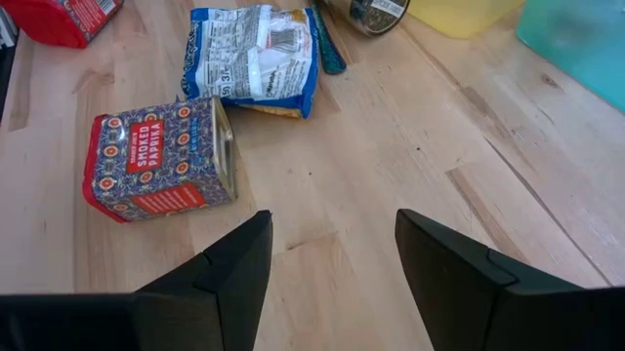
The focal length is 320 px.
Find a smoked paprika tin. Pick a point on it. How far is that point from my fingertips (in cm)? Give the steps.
Where the fingertips would meet: at (341, 227), depth ≈ 10.9 cm
Smoked paprika tin: at (159, 166), depth ≈ 18.7 cm
Forward = object depth − fingertip depth = 18.7 − 10.9 = 7.8 cm
Right of the fingertips ≈ -10.0 cm
Down from the fingertips ≈ -2.2 cm
Straight-line distance = √(forward² + right² + down²) = √(7.8² + (-10.0)² + (-2.2)²) = 12.9 cm
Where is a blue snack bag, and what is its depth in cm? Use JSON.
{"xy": [250, 58], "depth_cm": 24.1}
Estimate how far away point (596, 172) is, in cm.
21.6
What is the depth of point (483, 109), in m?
0.250
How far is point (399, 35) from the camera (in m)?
0.303
